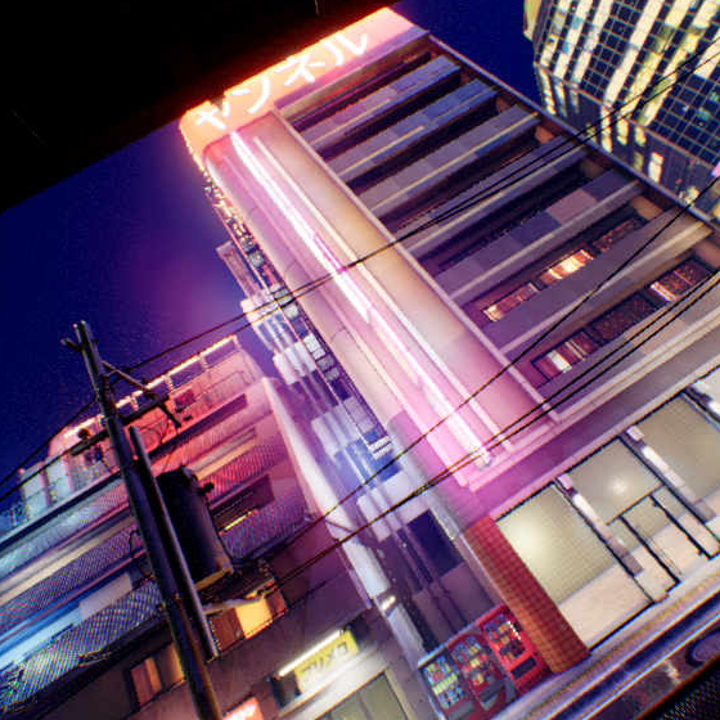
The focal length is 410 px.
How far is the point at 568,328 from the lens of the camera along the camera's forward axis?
17.2 metres

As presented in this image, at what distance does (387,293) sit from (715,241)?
13.2m

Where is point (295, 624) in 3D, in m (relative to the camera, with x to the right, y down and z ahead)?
(-1.96, 7.94, 12.09)

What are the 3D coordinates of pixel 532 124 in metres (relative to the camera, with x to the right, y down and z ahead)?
(8.58, -11.72, 20.94)

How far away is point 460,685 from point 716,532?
9019 mm

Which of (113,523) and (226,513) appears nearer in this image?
(226,513)

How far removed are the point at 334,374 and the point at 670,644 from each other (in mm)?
15120

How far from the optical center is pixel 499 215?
20.4m

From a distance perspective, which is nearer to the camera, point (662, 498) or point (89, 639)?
point (89, 639)

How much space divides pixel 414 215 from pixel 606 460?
15.7 metres

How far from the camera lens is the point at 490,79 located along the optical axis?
22736 mm

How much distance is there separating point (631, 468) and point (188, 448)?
2206 centimetres

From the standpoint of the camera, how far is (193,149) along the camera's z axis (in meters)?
25.9

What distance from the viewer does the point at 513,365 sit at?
1683 centimetres

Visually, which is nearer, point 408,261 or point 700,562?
point 700,562

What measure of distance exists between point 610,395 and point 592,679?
859 centimetres

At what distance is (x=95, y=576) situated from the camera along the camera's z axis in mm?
15698

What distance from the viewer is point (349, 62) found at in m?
25.0

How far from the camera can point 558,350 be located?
17.3 metres

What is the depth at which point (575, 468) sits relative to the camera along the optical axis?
20.6m

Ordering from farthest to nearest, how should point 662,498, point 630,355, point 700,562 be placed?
point 662,498, point 630,355, point 700,562

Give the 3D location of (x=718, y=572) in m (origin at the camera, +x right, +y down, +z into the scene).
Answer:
(9.78, 5.82, 11.17)

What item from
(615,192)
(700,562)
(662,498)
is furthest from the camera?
(662,498)
